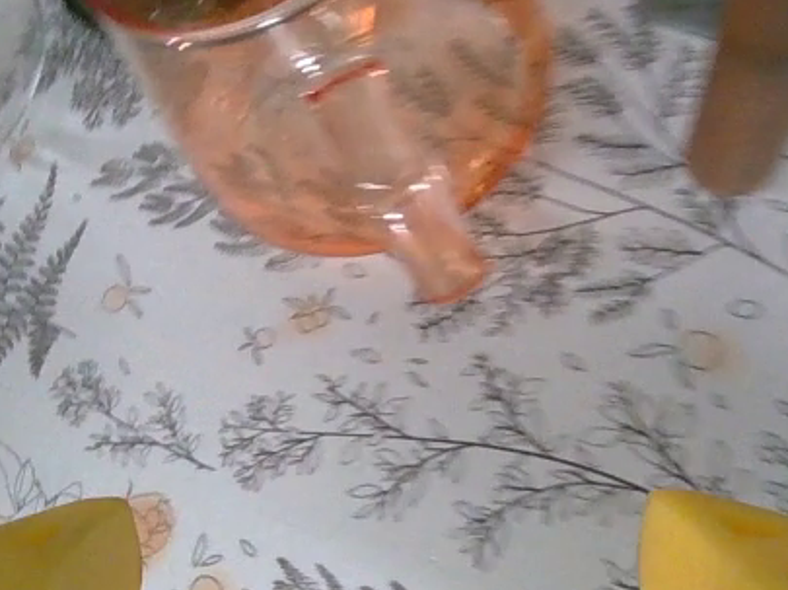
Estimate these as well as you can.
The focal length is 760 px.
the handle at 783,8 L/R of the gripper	right
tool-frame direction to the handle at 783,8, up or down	up
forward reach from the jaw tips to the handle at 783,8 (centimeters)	4.8
